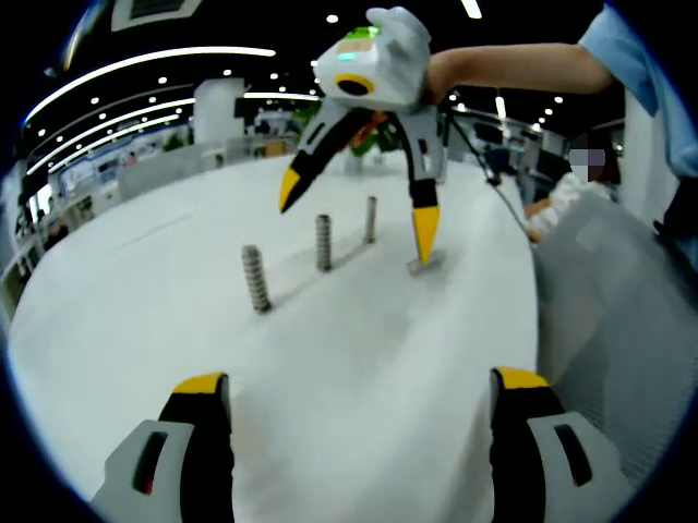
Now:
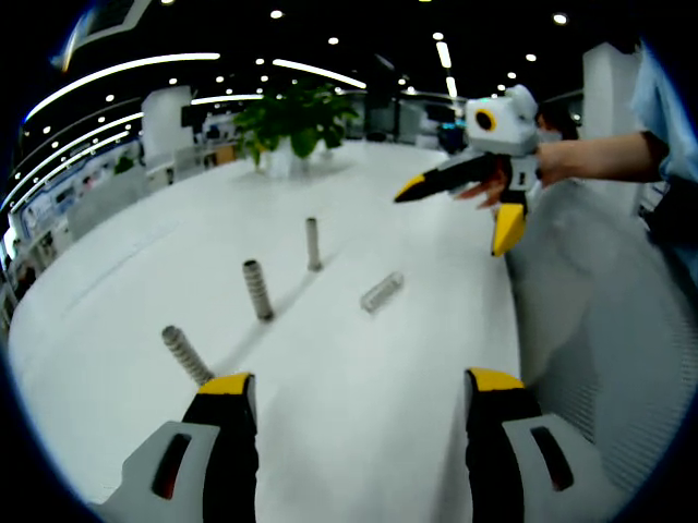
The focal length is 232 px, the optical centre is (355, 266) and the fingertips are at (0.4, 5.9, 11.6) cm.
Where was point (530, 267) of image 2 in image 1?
[556, 287]
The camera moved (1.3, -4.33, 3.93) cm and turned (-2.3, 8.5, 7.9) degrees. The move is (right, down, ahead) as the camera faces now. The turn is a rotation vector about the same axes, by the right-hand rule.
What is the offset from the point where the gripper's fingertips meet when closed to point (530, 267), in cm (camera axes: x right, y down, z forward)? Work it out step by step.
Same point in image 1: (556, 287)
Lens distortion: too large to triangulate
Depth ≈ 23.0 cm
Right of the camera ≈ 21.9 cm
Down from the camera ≈ 0.1 cm
From the fingertips = (right, down, depth) − fingertips = (21.9, 0.1, 23.0) − (0.4, 5.9, 11.6) = (21.5, -5.8, 11.4) cm
Is that point where the fingertips would close? no
